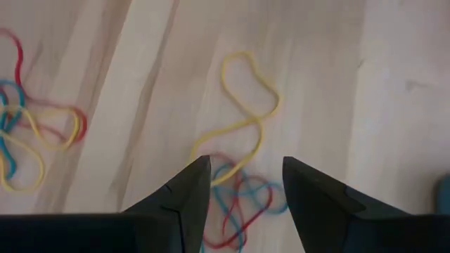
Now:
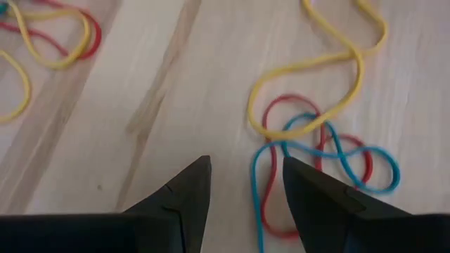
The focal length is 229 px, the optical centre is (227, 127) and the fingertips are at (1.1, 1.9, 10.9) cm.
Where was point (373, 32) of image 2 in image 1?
[272, 99]
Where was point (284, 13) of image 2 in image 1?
[211, 89]
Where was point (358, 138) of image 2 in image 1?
[263, 177]
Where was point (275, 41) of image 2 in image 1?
[205, 113]
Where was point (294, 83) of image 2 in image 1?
[219, 142]
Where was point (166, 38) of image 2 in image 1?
[131, 118]
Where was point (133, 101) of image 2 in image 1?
[113, 167]
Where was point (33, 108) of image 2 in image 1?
[46, 180]
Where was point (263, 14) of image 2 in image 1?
[196, 92]
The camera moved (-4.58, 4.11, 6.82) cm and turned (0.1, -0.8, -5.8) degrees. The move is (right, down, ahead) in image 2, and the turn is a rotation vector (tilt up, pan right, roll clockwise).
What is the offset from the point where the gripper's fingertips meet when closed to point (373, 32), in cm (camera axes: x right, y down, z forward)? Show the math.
Match in image 1: (272, 99)
Lens distortion: small
Corrected for the turn = (272, 99) rotated by (-0.1, 0.8, 5.8) degrees = (278, 104)
Disparity in x = 278 - 373 = -95 px
Pixels from centre = 278 - 227 = 51 px
Depth = (focal length * move right - pixels from centre * move ahead) / disparity = (229 * (-4.58) - 51 * 6.82) / (-95) = (-1048.82 - 347.82) / (-95) = -1396.64 / (-95) = 14.7 cm
Right of the camera ~ 9.5 cm
Down from the camera ~ -6.2 cm
Offset = (right, down, depth) - fingertips = (9.5, -6.2, 14.7) - (1.1, 1.9, 10.9) = (8.4, -8.1, 3.8) cm
Between the fingers? no
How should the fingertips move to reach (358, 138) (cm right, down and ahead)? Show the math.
Match in image 1: (263, 177)
Lens distortion: small
Corrected for the turn = (263, 177) rotated by (-0.1, 0.8, 5.8) degrees = (261, 181)
Disparity in x = 261 - 358 = -97 px
Pixels from centre = 261 - 227 = 34 px
Depth = (focal length * move right - pixels from centre * move ahead) / disparity = (229 * (-4.58) - 34 * 6.82) / (-97) = (-1048.82 - 231.88) / (-97) = -1280.7 / (-97) = 13.2 cm
Right of the camera = (x - centre x) * depth / focal length = (358 - 227) * 13.2 / 229 = 7.6 cm
Down from the camera = (y - centre y) * depth / focal length = (138 - 127) * 13.2 / 229 = 0.6 cm
Offset = (right, down, depth) - fingertips = (7.6, 0.6, 13.2) - (1.1, 1.9, 10.9) = (6.5, -1.3, 2.3) cm
Between the fingers? no
